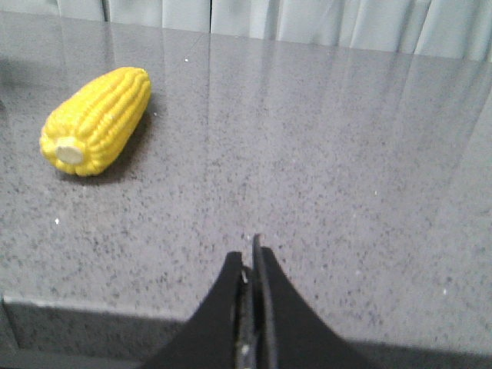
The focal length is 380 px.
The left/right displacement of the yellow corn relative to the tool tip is 10.8 centimetres left.
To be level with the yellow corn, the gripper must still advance 14.6 centimetres.
